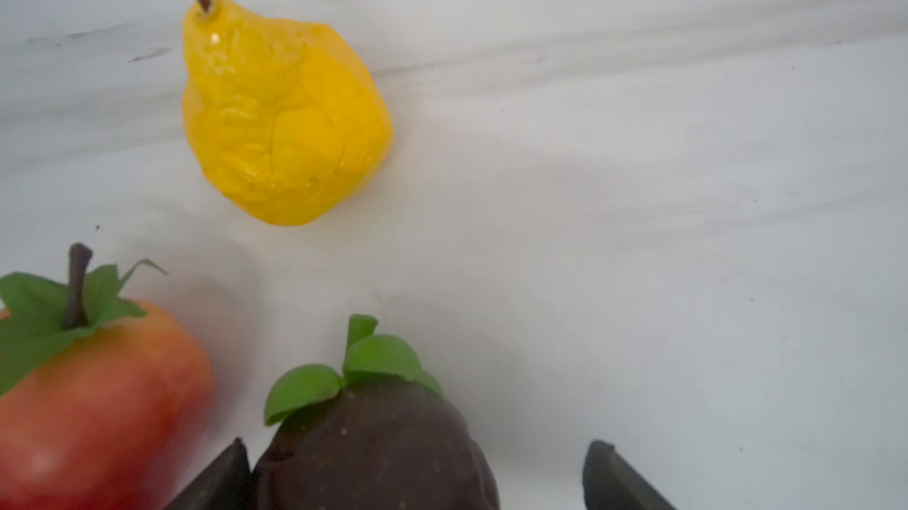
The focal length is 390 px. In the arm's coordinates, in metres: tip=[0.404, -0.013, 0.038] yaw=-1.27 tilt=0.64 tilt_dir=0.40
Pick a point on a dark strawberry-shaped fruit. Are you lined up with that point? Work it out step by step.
Dark strawberry-shaped fruit: at (380, 496)
Spot straight below the gripper: (419, 465)
Gap right in the picture ≈ -0.005 m
Gap up in the picture ≈ 0.003 m
Picture right, in the arm's axes = (cos(yaw), sin(yaw)) = (cos(-1.27), sin(-1.27)) = (0.296, -0.955)
Picture up, in the arm's axes = (-sin(yaw), cos(yaw)) = (0.955, 0.296)
Move = gap right · picture right + gap up · picture up = -0.005 · (0.296, -0.955) + 0.003 · (0.955, 0.296) = (0.001, 0.006) m
Goal = tip + move = (0.404, -0.013) + (0.001, 0.006) = (0.405, -0.007) m
Length of the move = √(0.001² + 0.006²) = 0.006 m
Lined up (within 0.02 m)? 0.006 < 0.02, so yes
